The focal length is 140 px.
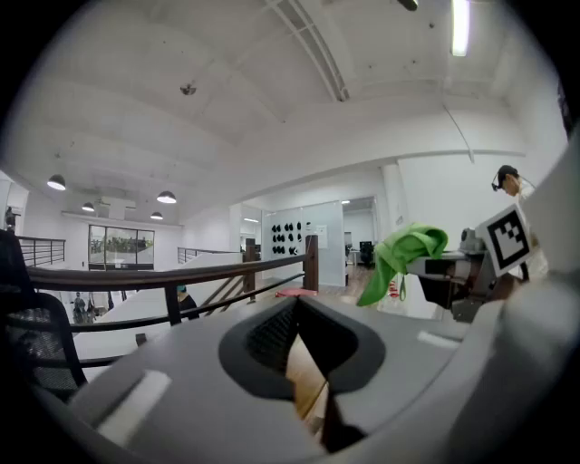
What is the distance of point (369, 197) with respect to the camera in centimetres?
319.5

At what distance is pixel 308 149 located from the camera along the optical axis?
194.5 cm

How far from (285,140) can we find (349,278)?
403.4 cm

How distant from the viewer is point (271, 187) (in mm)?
2308

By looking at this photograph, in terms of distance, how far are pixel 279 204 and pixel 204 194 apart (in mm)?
2412

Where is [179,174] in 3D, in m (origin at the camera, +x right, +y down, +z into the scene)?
(-3.516, -1.749, 3.383)

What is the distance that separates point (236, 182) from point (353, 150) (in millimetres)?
2400

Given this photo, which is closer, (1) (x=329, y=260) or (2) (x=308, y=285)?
(2) (x=308, y=285)

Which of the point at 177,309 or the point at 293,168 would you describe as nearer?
the point at 177,309

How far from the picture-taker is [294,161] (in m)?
2.07

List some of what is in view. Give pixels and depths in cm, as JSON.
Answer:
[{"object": "cloth", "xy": [403, 253], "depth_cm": 15.8}]

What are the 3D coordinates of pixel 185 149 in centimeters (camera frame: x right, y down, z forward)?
(-264.8, -201.5, 256.7)

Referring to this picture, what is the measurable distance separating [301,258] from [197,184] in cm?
462.9

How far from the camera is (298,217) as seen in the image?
13.906 ft

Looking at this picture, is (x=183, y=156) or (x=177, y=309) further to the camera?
(x=183, y=156)

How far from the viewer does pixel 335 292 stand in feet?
9.98

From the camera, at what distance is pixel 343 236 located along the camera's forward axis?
11.497ft

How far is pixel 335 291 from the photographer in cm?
309.4
